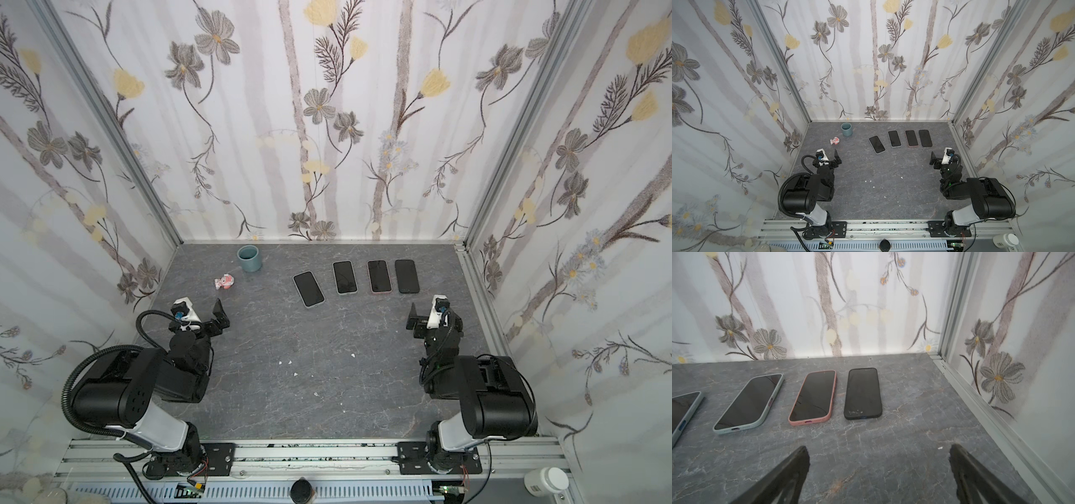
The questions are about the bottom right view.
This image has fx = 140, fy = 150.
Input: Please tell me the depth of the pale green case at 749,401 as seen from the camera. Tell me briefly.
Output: Roughly 11.4 inches from the viewpoint.
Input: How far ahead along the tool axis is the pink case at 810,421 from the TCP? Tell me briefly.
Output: 5.1 inches in the pointing direction.
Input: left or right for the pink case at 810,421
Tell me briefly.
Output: Should be left.
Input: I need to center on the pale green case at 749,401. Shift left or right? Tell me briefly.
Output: Left, I think.
